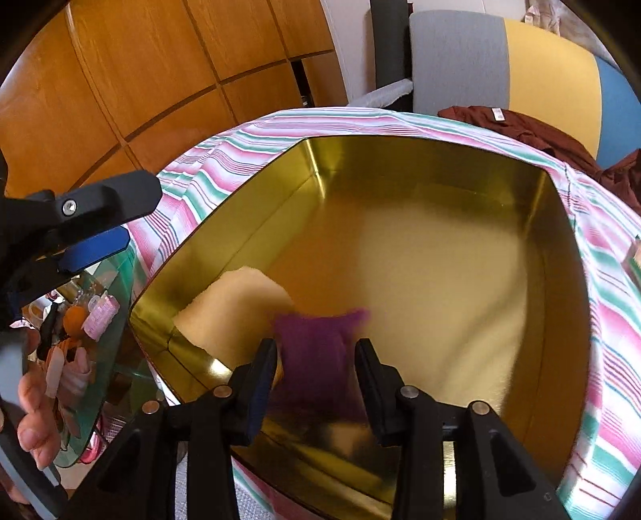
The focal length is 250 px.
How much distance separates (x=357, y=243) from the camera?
0.201 m

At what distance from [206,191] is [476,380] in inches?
15.57

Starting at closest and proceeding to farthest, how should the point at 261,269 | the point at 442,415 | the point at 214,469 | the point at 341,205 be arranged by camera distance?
the point at 214,469
the point at 442,415
the point at 261,269
the point at 341,205

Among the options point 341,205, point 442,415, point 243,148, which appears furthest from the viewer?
point 243,148

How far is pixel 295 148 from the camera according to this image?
253 millimetres

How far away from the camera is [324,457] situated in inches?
4.32

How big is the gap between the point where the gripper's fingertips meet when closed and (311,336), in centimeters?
0.9

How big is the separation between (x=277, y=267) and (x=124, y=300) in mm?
239

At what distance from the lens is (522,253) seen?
5.88 inches

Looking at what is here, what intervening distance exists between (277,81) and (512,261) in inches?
42.02

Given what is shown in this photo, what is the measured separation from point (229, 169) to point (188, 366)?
0.353 metres

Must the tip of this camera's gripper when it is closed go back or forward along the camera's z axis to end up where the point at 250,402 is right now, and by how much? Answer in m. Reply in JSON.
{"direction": "back", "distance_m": 0.056}

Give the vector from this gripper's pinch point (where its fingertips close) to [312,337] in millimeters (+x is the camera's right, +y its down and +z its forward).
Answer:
(-2, -4, 6)

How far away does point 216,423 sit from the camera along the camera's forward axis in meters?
0.061

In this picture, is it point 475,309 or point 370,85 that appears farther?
point 370,85

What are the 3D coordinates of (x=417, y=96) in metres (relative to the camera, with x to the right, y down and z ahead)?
(0.388, -0.695, 0.680)

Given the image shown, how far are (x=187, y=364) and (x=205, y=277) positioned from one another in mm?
80

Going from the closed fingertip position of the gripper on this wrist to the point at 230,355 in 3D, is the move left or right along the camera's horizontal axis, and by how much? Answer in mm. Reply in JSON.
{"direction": "left", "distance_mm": 52}

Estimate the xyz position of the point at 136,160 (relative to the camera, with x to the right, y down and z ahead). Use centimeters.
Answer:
(-53.0, -35.6, 52.6)

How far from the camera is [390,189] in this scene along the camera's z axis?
0.235m

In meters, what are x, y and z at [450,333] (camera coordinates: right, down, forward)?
(0.085, 0.034, 0.135)

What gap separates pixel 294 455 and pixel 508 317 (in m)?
0.160

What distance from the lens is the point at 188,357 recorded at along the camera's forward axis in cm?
17.3

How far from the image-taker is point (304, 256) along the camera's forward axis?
20.8 centimetres

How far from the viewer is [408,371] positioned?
12.9 centimetres

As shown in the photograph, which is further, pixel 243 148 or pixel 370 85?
pixel 370 85

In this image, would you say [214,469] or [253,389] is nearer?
[214,469]
